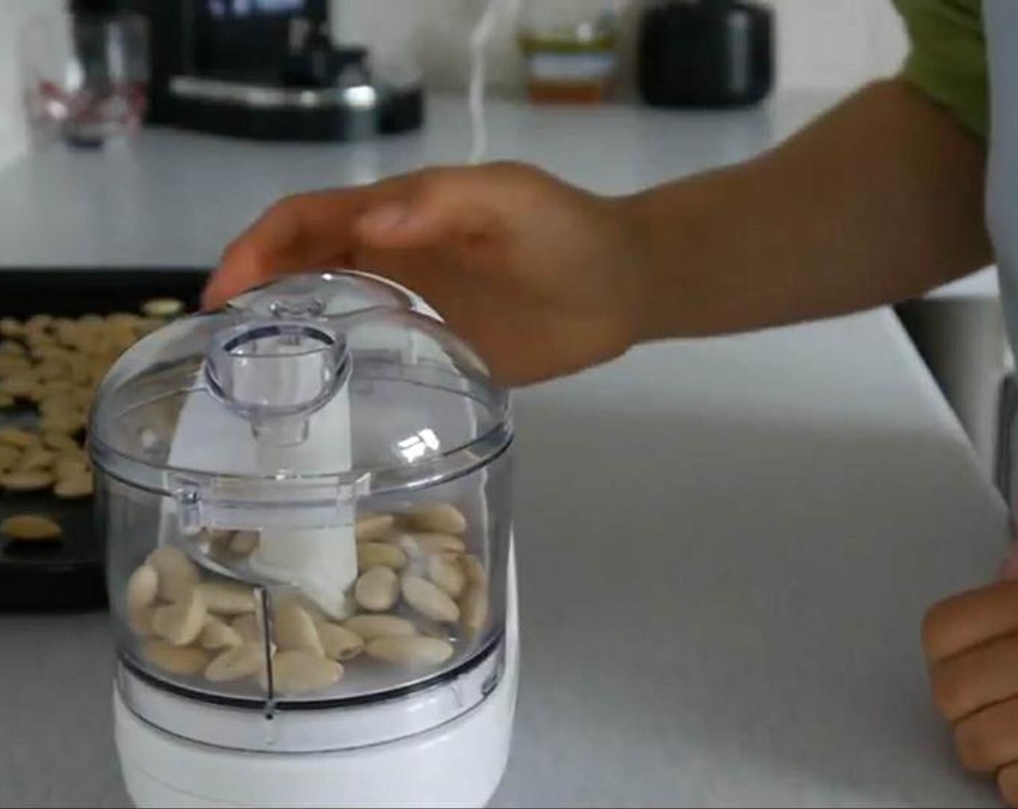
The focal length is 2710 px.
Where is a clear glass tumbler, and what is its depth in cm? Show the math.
Location: (84, 76)
Edge pixels: (58, 139), (112, 12)
Apparent span = sqrt((112 - 58)^2 + (139 - 12)^2) = 138 px
True span ≈ 8.1 cm
Distance from the camera = focal length * true span / apparent span = 2710 * 8.1 / 138 = 159.1 cm
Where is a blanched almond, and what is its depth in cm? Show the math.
Location: (411, 650)
Edge pixels: (366, 647), (451, 651)
Apparent span = sqrt((451 - 366)^2 + (651 - 647)^2) = 85 px
True span ≈ 2.4 cm
Distance from the camera = focal length * true span / apparent span = 2710 * 2.4 / 85 = 76.5 cm
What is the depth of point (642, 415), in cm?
106.8
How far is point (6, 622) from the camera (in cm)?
87.2
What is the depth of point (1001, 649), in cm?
80.3
